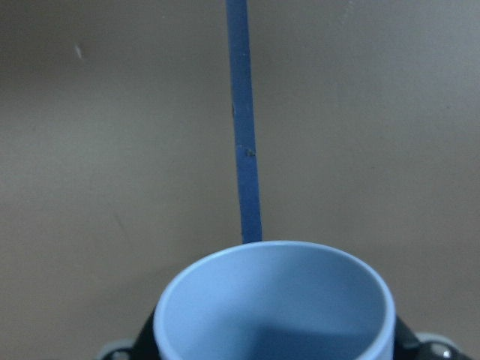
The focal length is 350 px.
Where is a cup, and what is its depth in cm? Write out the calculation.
Position in the image: (264, 300)
Opposite edges: (159, 300), (392, 300)
Apparent span = 392 - 159 = 233 px
Real span ≈ 10.0 cm
Depth = focal length · real span / apparent span = 350 · 10.0 / 233 = 15.0 cm
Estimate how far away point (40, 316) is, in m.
0.172
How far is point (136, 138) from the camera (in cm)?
17.3
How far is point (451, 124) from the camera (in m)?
0.188
